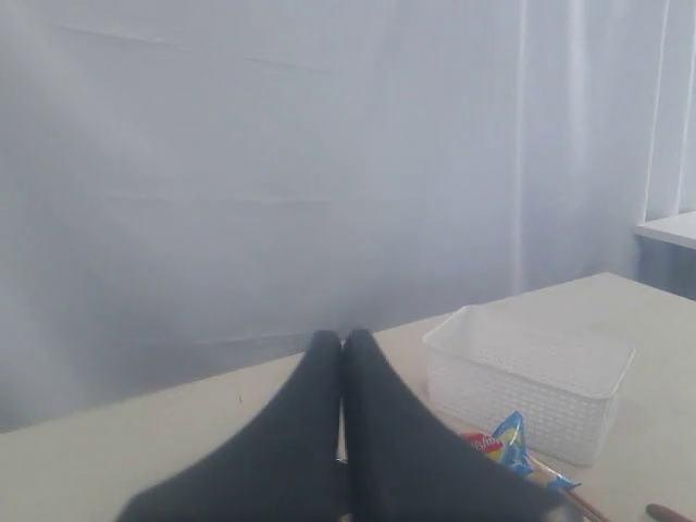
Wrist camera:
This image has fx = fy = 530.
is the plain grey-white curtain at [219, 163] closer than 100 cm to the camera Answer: yes
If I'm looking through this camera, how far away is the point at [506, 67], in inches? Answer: about 43.1 in
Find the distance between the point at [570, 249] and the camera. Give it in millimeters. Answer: about 1361 mm
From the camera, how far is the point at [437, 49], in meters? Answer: about 1.001 m
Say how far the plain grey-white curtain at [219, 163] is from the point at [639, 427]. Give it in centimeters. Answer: about 67.8 cm
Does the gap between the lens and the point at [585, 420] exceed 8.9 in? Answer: yes
